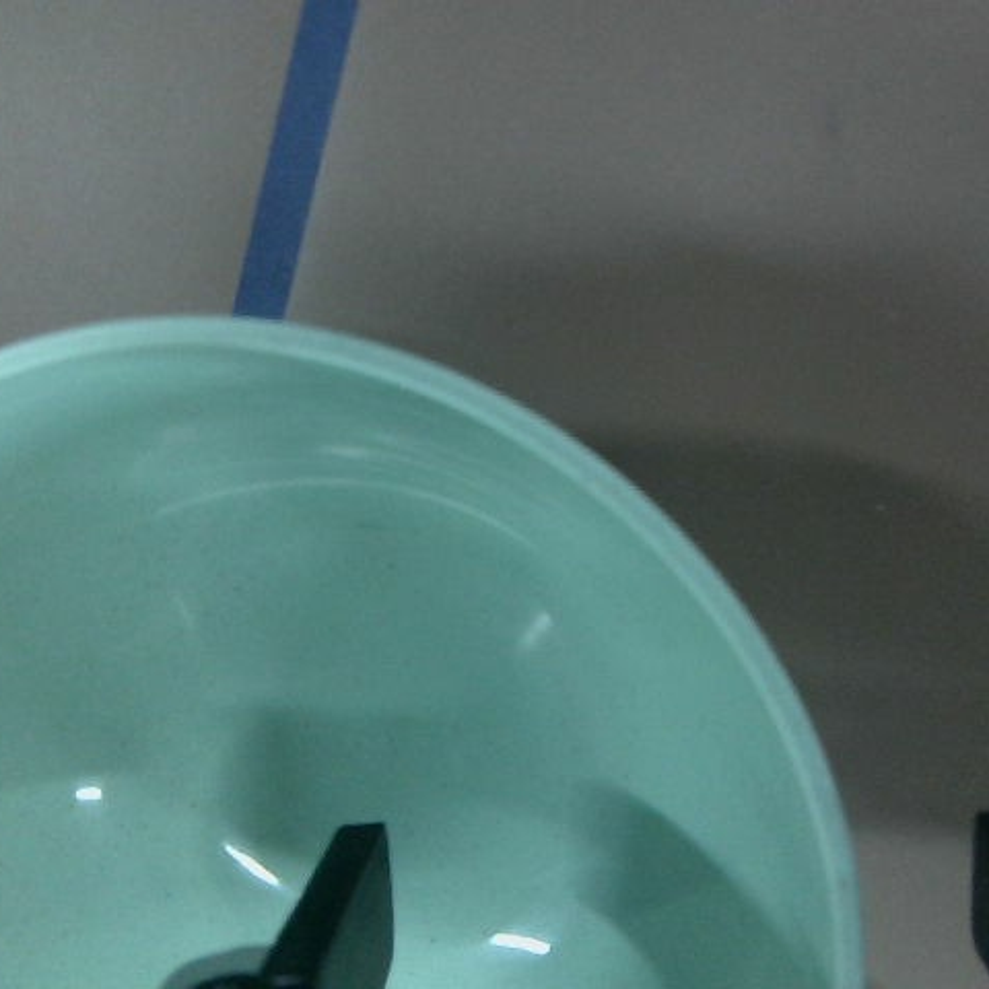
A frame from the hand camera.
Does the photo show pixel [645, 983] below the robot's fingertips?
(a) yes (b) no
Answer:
(a) yes
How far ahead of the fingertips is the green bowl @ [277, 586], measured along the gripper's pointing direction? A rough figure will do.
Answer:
1 cm
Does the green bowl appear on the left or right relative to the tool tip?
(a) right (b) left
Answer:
(b) left
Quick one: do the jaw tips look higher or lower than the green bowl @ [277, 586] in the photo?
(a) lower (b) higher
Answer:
(a) lower
